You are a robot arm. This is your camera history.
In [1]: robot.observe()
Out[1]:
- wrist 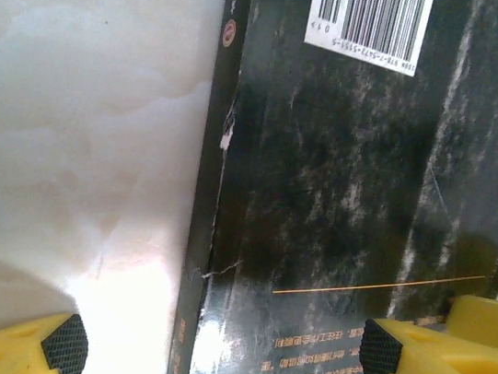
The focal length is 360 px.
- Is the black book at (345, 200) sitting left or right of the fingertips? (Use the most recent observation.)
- right
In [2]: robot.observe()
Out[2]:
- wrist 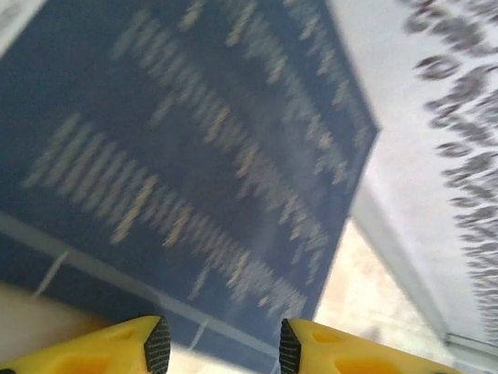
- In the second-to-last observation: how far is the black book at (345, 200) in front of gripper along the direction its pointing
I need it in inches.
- 0.9 inches
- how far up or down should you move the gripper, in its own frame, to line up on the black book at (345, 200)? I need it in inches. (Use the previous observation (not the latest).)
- up: 1.1 inches
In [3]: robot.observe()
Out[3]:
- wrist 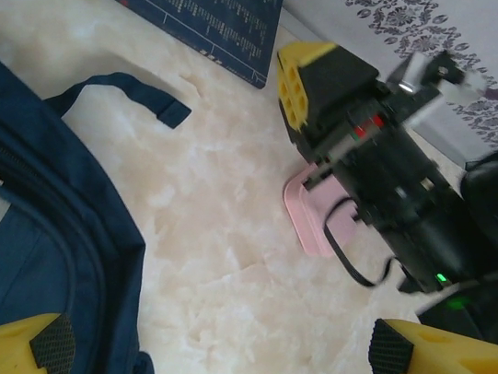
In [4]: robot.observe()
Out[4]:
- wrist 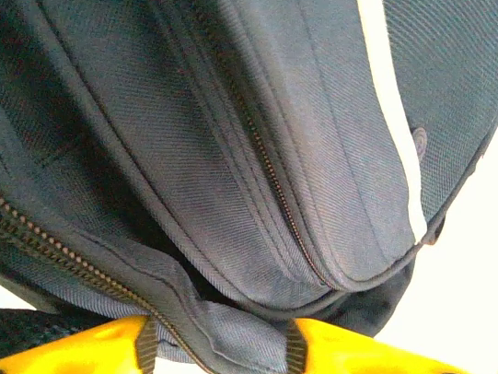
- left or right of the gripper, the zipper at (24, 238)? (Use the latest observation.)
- left
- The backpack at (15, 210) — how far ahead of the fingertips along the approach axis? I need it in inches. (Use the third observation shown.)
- 3.1 inches
